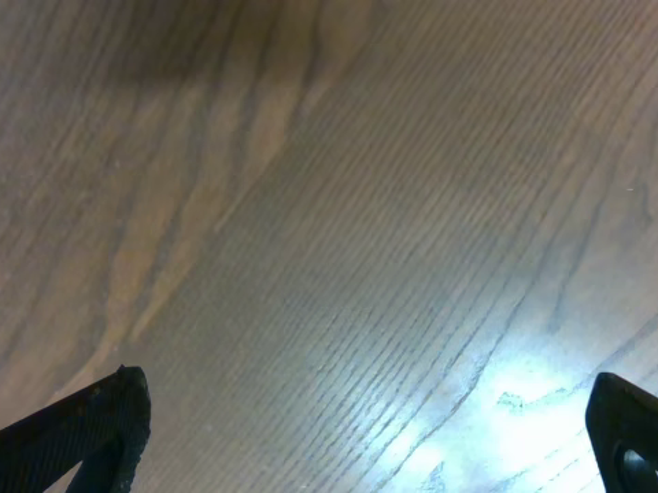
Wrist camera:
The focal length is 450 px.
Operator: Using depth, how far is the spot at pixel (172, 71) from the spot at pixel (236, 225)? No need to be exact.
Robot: around 8cm
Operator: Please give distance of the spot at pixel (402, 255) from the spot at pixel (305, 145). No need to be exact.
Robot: around 8cm
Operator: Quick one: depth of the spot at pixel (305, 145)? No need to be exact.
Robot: around 23cm
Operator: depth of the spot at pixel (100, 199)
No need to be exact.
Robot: around 24cm
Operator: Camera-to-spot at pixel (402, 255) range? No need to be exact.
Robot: around 24cm
